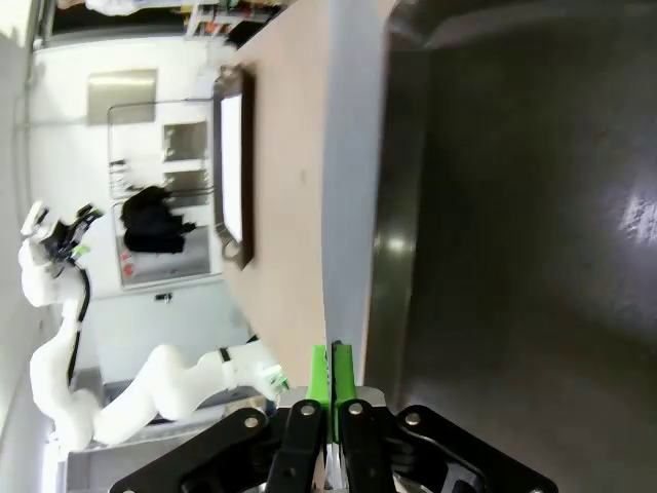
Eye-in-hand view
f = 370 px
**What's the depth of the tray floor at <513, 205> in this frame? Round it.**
about 0.21 m

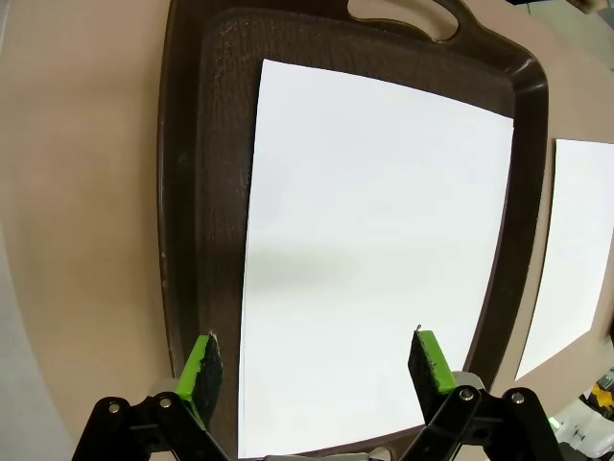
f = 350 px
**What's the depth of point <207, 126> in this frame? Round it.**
about 0.18 m

